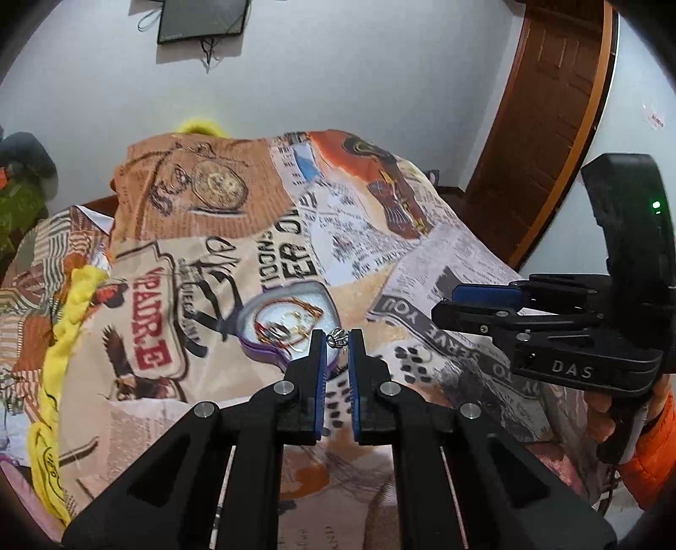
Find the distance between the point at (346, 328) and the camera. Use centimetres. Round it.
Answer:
27 cm
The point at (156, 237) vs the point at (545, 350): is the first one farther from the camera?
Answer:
Yes
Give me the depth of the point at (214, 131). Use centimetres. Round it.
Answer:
105 cm
